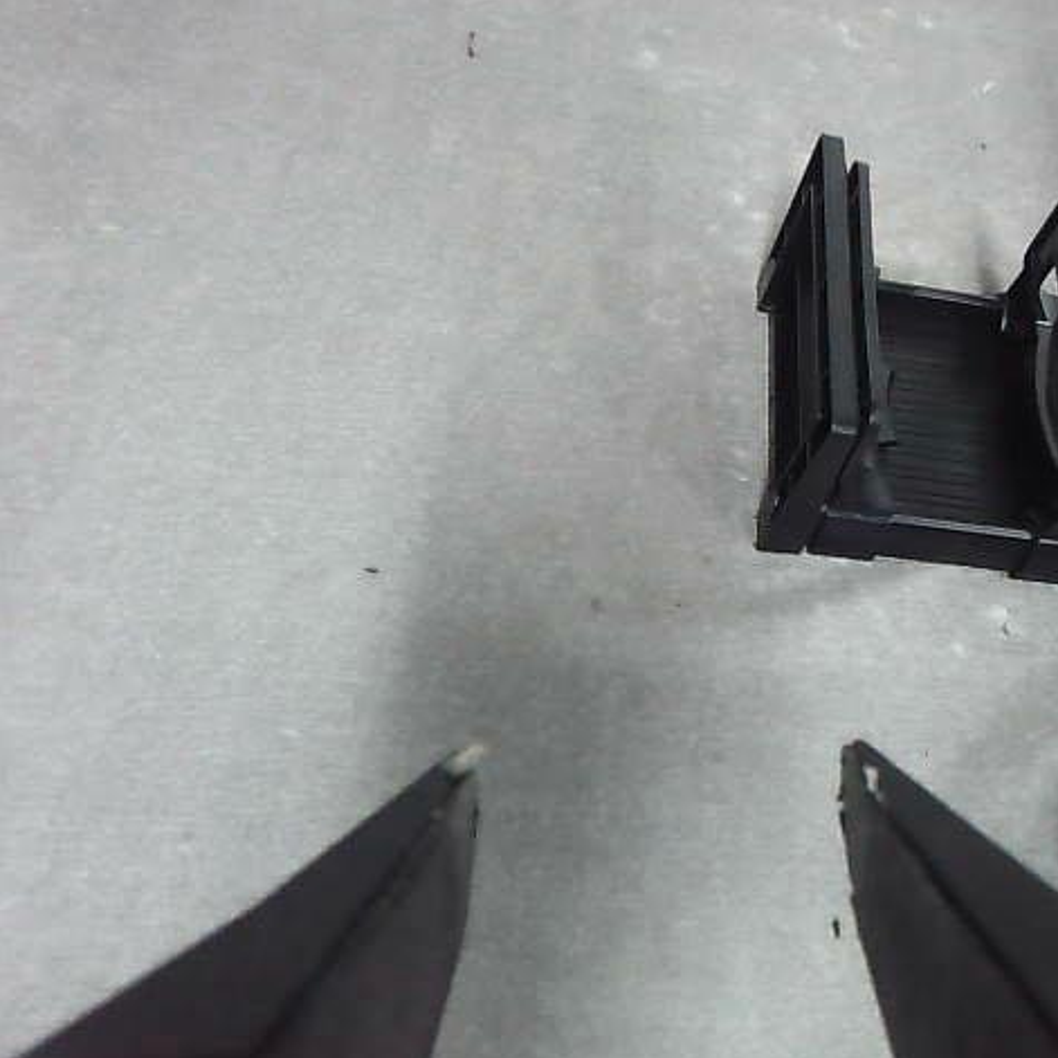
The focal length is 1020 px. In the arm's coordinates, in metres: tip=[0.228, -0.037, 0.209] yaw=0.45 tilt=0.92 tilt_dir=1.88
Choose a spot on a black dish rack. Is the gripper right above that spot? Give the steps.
Black dish rack: at (1005, 432)
Where the gripper would land: (547, 992)
Gap right in the image: about 0.164 m
Gap up in the image: about 0.197 m
Image right, in the arm's axes = (cos(yaw), sin(yaw)) = (cos(0.45), sin(0.45)) = (0.900, 0.435)
Image up, in the arm's axes = (-sin(yaw), cos(yaw)) = (-0.435, 0.900)
Move = gap right * image right + gap up * image up = 0.164 * (0.900, 0.435) + 0.197 * (-0.435, 0.900) = (0.062, 0.249) m
Goal = tip + move = (0.228, -0.037) + (0.062, 0.249) = (0.290, 0.212) m
Length of the move = sqrt(0.062^2 + 0.249^2) = 0.257 m
Lined up (within 0.02 m)? 0.257 >= 0.02, so no
